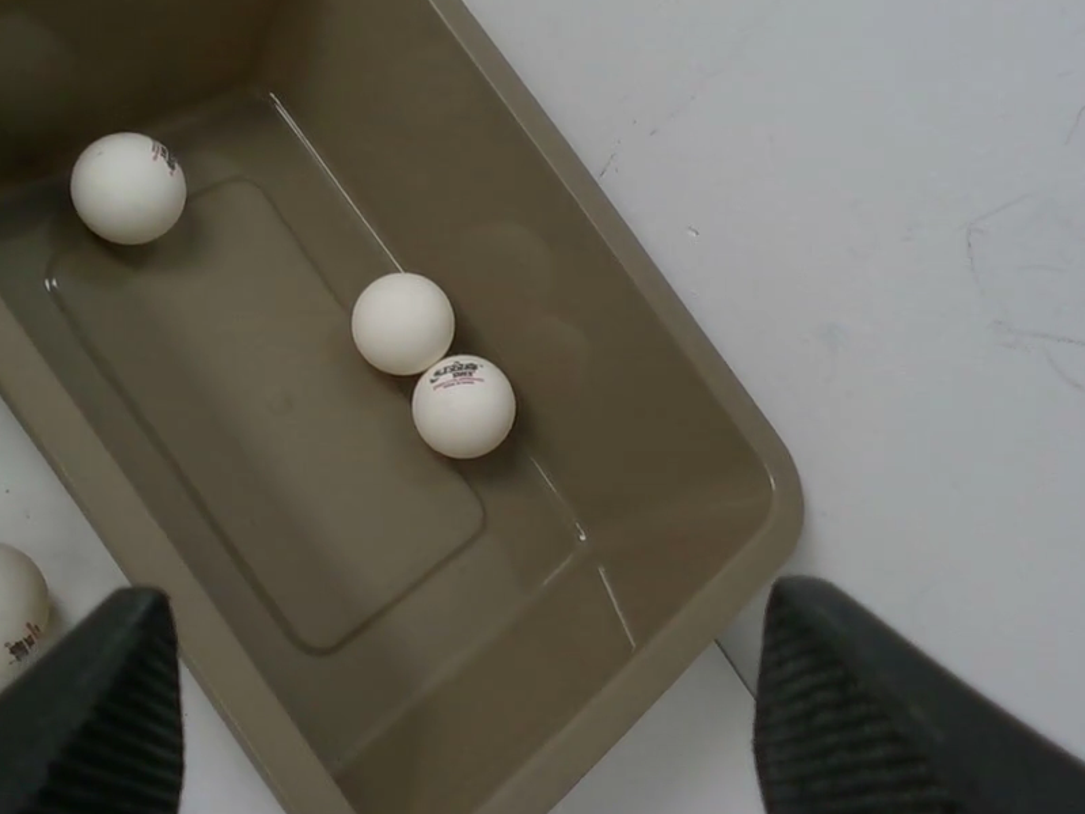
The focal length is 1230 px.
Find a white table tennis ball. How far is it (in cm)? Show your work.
Pixel: (125, 186)
Endpoints: (71, 188), (185, 188)
Span in the image = 185 - 71 = 114 px
Physical span ~ 4.0 cm
Depth = focal length * physical span / span in the image = 1230 * 4.0 / 114 = 43.2 cm
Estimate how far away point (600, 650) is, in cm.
40.9
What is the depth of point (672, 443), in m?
0.464
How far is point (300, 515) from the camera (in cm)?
45.3
